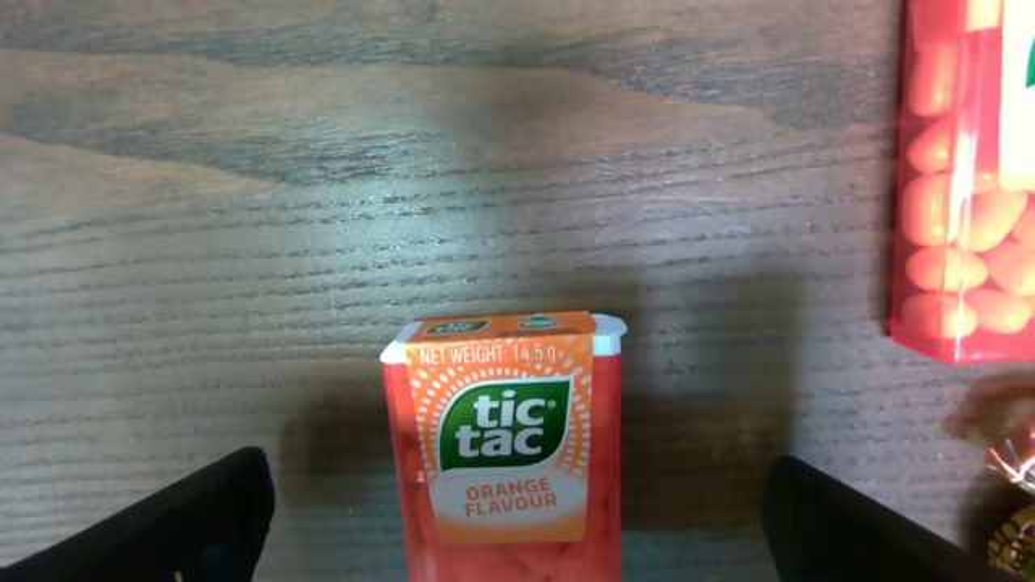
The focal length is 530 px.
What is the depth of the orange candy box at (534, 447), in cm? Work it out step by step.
Actual size ~ 3.7 cm
Opposite edges: (393, 447), (618, 447)
Apparent size = 618 - 393 = 225 px
Distance = focal length * actual size / apparent size = 530 * 3.7 / 225 = 8.7 cm
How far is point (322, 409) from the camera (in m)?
0.10
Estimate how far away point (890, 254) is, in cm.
9.1
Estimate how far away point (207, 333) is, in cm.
10.1
